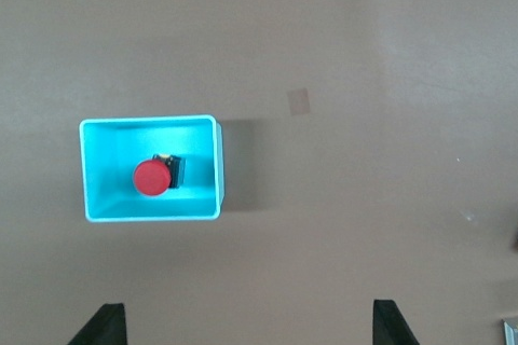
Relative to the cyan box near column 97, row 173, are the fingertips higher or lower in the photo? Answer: lower
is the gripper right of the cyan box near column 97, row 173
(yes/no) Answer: yes
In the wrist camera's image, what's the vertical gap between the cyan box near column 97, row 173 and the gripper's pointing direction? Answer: up 0.6 inches
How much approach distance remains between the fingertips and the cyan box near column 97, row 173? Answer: 11.8 inches
